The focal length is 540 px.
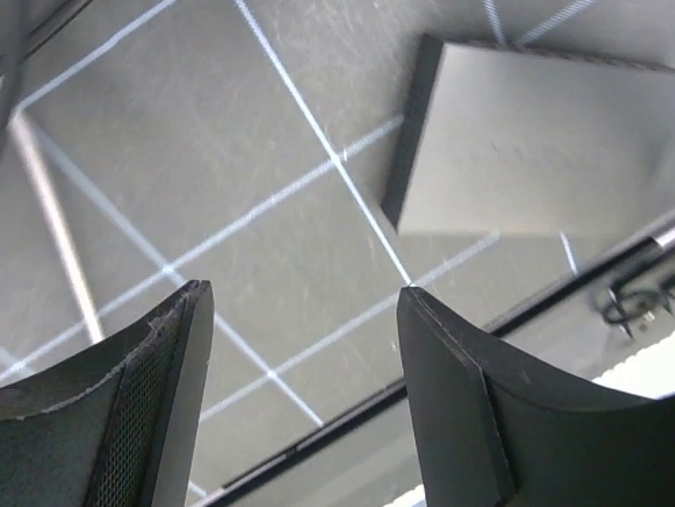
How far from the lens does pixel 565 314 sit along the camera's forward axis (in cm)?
40.1

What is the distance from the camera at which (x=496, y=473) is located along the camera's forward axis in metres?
0.077

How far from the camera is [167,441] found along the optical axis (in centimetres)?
10.4

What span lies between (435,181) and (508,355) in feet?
0.625

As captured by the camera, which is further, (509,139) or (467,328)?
(509,139)

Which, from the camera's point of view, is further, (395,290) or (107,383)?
(395,290)

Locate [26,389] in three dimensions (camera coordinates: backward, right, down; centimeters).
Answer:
(-7.8, -4.6, 2.0)

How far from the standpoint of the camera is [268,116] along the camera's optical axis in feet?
0.850

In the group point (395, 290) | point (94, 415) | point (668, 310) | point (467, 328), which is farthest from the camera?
point (668, 310)

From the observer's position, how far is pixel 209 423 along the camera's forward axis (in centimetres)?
36.4

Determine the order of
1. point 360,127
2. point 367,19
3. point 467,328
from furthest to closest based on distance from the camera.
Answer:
point 360,127, point 367,19, point 467,328

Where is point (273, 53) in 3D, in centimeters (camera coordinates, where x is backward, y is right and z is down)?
(-24.3, -3.0, -9.3)

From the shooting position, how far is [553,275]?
1.241 ft

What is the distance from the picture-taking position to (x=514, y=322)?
392 mm

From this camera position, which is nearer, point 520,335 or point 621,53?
point 621,53

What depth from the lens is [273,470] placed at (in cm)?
40.8

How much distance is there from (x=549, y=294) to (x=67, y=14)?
342 millimetres

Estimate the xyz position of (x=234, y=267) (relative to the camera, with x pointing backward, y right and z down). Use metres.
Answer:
(-0.301, -0.059, 0.008)

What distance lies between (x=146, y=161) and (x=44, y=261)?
77 mm

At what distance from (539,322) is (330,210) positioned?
0.197 metres

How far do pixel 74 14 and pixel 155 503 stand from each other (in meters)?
0.200

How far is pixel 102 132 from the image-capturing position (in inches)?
9.47

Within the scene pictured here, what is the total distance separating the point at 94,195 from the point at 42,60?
66 mm
